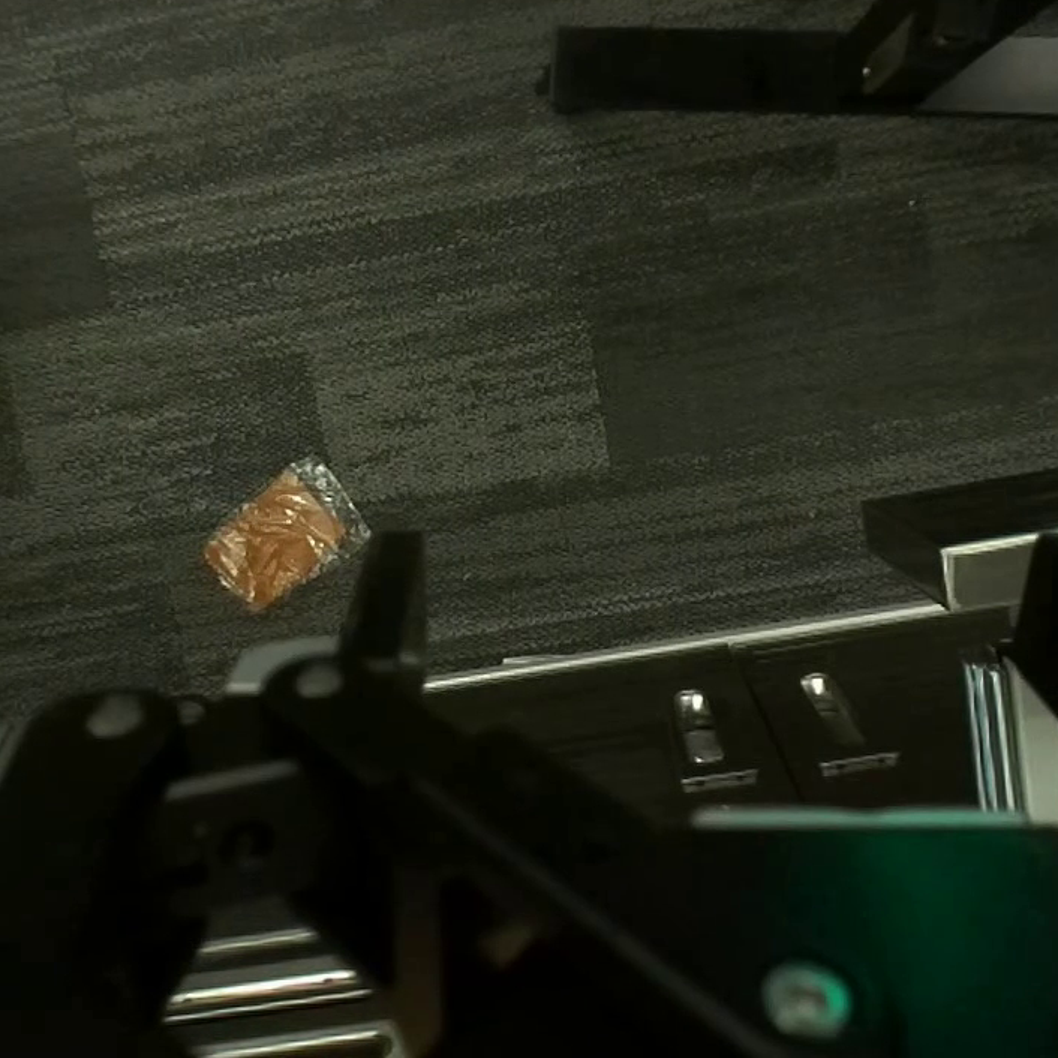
(1) Find the depth of the orange packet. [m]
Solution: 1.25
(2) Tell me how wide the orange packet is. [m]
Solution: 0.11
(3) How long is the orange packet at its longest point, in m?
Solution: 0.18
